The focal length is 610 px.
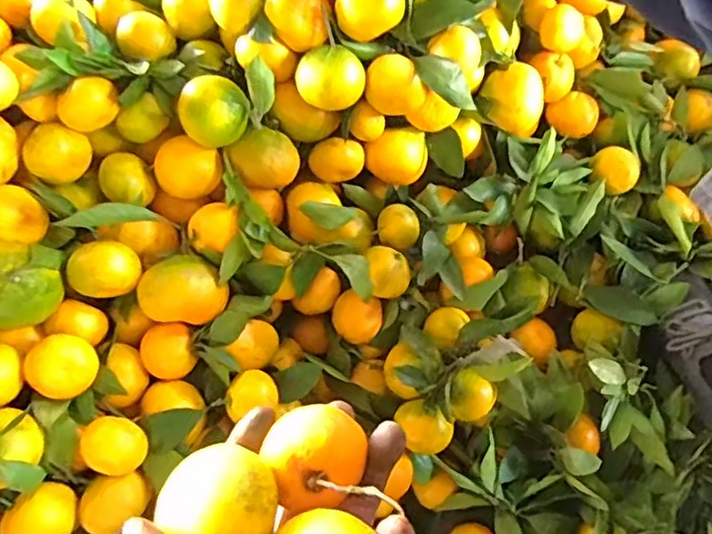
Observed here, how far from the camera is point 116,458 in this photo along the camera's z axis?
543 millimetres

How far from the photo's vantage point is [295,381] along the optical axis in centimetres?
62.3

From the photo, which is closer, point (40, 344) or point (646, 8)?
point (646, 8)

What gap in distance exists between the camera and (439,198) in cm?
69.7

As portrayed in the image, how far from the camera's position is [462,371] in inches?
24.29

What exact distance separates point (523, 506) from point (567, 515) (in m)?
0.050

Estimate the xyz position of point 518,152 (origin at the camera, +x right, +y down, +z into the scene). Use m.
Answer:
(0.183, -0.129, 0.679)

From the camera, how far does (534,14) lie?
0.666 metres

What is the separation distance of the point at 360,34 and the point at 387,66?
38 millimetres

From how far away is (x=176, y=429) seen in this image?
0.572 meters

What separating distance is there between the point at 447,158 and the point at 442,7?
15.4cm

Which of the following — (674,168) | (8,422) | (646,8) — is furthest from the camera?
(674,168)

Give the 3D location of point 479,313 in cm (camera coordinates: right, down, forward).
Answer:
(14.2, 5.3, 69.7)

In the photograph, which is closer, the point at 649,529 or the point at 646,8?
the point at 646,8

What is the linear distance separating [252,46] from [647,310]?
50.9 centimetres

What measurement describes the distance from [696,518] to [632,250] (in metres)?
0.296

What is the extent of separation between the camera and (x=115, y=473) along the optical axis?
54.7cm

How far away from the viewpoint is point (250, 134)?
1.969 ft

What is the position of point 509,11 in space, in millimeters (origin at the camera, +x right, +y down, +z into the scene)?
(169, -281, 663)

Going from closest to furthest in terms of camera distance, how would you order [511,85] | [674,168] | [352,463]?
[352,463]
[511,85]
[674,168]

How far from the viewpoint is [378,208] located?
0.703 meters

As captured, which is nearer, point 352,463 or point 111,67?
point 352,463

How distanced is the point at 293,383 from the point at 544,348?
0.305 meters
